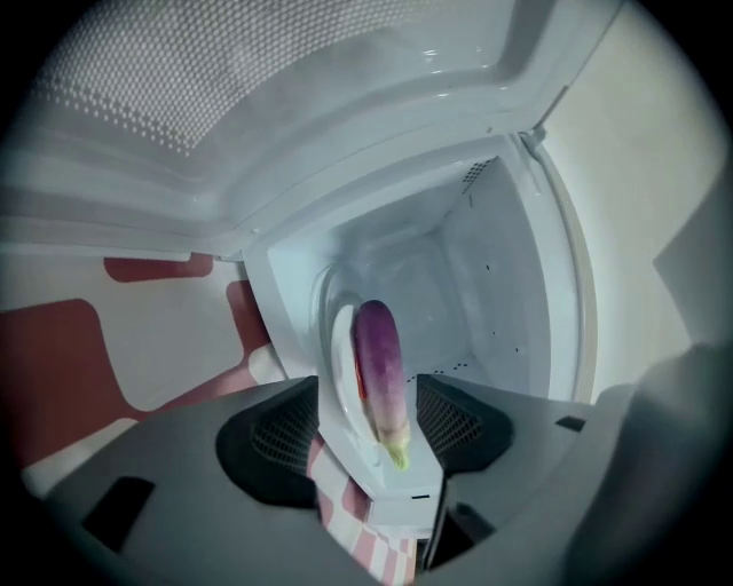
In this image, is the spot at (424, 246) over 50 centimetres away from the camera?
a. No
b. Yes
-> a.
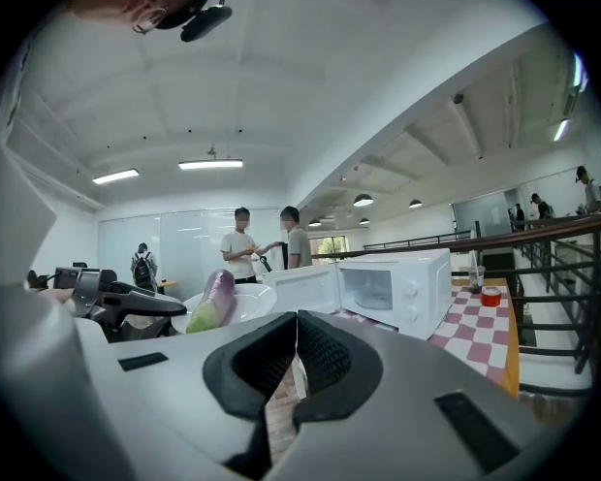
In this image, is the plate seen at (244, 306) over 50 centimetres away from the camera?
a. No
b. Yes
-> a.
